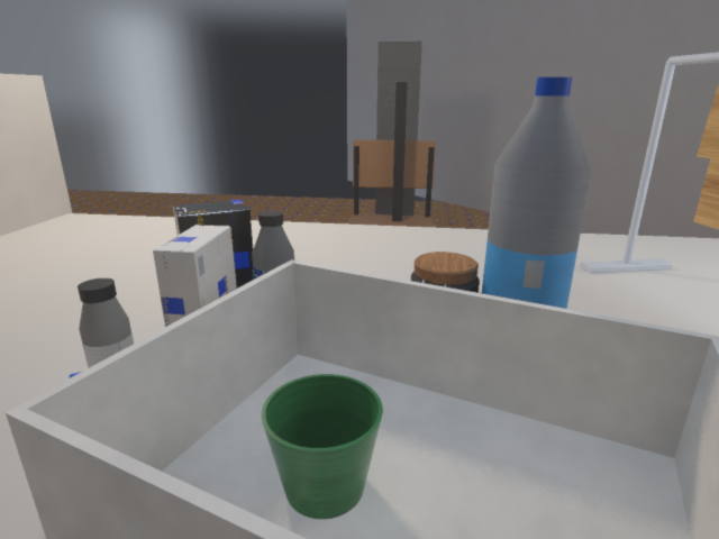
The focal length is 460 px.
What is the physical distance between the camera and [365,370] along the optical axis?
1.700ft

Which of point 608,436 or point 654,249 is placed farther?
point 654,249

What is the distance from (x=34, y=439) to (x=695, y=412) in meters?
0.462

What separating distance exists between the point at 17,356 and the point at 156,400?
0.313 m

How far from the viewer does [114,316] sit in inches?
16.73

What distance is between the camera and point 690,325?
0.638 meters

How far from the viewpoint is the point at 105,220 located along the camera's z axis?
1147 millimetres

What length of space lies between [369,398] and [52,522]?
22.3 centimetres

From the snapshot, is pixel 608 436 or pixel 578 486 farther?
pixel 608 436

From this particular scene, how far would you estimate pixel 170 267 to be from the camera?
0.442 m

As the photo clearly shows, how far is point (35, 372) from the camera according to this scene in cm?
52.4

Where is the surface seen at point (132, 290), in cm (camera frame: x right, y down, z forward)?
(-36.5, 3.3, 74.3)

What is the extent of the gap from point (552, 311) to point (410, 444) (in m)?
0.172

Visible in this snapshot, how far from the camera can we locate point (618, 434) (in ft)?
1.360

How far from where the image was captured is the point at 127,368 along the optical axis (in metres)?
0.336

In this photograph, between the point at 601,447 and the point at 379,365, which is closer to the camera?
the point at 601,447

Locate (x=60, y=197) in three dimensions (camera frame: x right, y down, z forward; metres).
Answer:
(-0.765, -0.185, 1.182)
